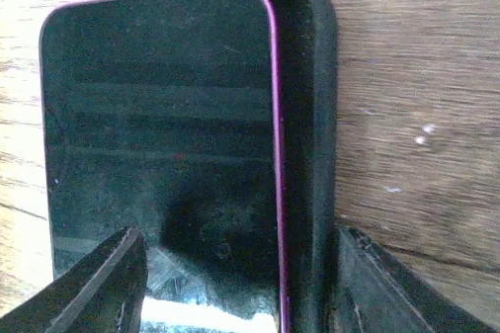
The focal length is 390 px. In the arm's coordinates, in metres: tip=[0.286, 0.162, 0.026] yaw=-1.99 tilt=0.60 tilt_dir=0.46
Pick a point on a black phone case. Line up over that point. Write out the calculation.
Black phone case: pixel (304, 10)
Going straight down, the gripper lands at: (239, 250)
Gap right in the picture: about 0.016 m
Gap up in the picture: about 0.057 m
Picture right, in the arm's axes = (cos(yaw), sin(yaw)) = (cos(-1.99), sin(-1.99)) = (-0.407, -0.913)
Picture up, in the arm's axes = (-sin(yaw), cos(yaw)) = (0.913, -0.407)
Move = gap right * picture right + gap up * picture up = 0.016 * (-0.407, -0.913) + 0.057 * (0.913, -0.407) = (0.046, -0.038) m
Goal = tip + move = (0.286, 0.162) + (0.046, -0.038) = (0.332, 0.124) m
Distance to move = sqrt(0.046^2 + (-0.038)^2) = 0.060 m
Lined up before moving (within 0.02 m)? 0.060 >= 0.02, so no
